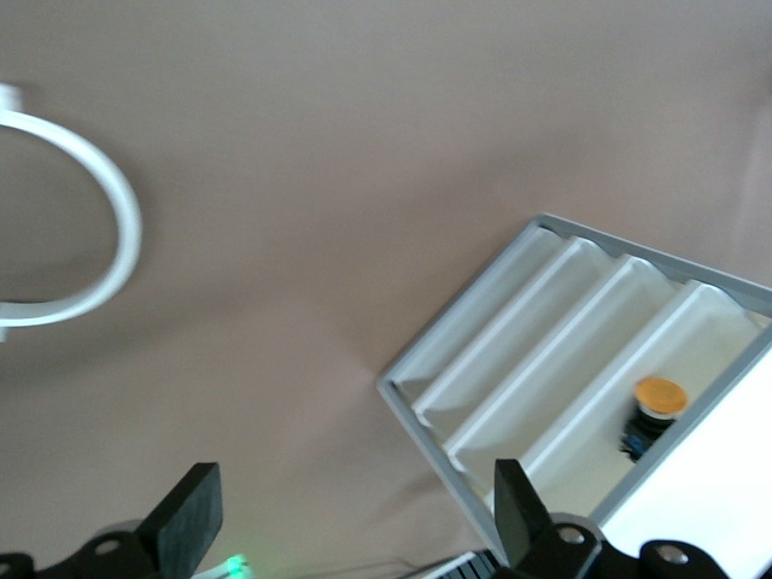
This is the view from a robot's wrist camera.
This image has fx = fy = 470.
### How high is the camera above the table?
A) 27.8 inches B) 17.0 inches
B

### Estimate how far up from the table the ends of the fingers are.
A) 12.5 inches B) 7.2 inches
A

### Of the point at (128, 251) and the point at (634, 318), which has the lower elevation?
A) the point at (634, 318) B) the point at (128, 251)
B

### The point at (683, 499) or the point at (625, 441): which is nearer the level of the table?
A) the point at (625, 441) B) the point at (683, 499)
A

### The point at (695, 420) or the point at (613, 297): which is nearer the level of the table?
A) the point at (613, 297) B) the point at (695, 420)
A

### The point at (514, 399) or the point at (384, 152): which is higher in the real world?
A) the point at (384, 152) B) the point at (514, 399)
B

